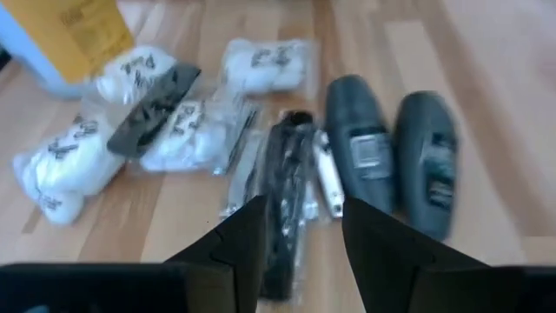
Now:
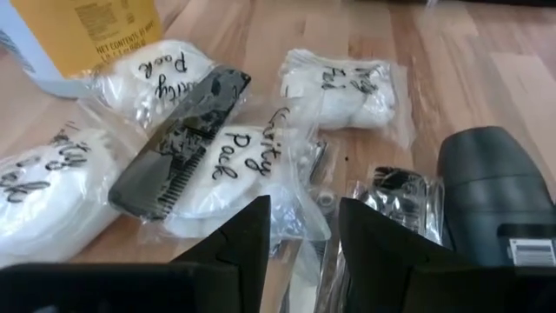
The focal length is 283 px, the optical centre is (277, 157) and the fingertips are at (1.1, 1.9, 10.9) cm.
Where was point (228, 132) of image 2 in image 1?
[184, 105]
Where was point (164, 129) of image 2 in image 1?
[139, 108]
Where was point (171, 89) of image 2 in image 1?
[145, 81]
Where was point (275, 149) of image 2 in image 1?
[205, 113]
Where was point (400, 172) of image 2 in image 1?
[298, 113]
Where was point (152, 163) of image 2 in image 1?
[132, 128]
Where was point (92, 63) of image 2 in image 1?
[87, 70]
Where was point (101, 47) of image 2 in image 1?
[91, 58]
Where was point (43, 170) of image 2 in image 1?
[72, 138]
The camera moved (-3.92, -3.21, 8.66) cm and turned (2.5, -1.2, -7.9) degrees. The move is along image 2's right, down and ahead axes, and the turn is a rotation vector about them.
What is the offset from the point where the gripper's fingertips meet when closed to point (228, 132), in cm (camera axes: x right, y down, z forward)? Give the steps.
Match in image 1: (184, 105)
Lens distortion: small
Without the rotation = (184, 105) rotated by (-2.5, 1.2, 7.9) degrees = (198, 106)
Parallax in x = 198 - 228 = -30 px
Pixels from centre = 198 - 277 = -79 px
Depth = (focal length · move right - pixels from centre · move ahead) / parallax = (283 · (-3.92) - (-79) · 8.66) / (-30) = (-1109.36 - (-684.14)) / (-30) = -425.22 / (-30) = 14.2 cm
Right of the camera = (x - centre x) · depth / focal length = (228 - 277) · 14.2 / 283 = -2.5 cm
Down from the camera = (y - centre y) · depth / focal length = (132 - 157) · 14.2 / 283 = -1.3 cm
From the fingertips = (right, down, depth) - fingertips = (-2.5, -1.3, 14.2) - (1.1, 1.9, 10.9) = (-3.6, -3.2, 3.3) cm
Between the fingers? no
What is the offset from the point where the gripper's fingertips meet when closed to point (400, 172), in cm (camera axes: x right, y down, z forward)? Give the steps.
Match in image 1: (298, 113)
Lens distortion: small
Without the rotation = (298, 113) rotated by (-2.5, 1.2, 7.9) degrees = (309, 129)
Parallax in x = 309 - 400 = -91 px
Pixels from centre = 309 - 277 = 32 px
Depth = (focal length · move right - pixels from centre · move ahead) / parallax = (283 · (-3.92) - 32 · 8.66) / (-91) = (-1109.36 - 277.12) / (-91) = -1386.48 / (-91) = 15.2 cm
Right of the camera = (x - centre x) · depth / focal length = (400 - 277) · 15.2 / 283 = 6.6 cm
Down from the camera = (y - centre y) · depth / focal length = (172 - 157) · 15.2 / 283 = 0.8 cm
From the fingertips = (right, down, depth) - fingertips = (6.6, 0.8, 15.2) - (1.1, 1.9, 10.9) = (5.5, -1.1, 4.3) cm
Between the fingers? no
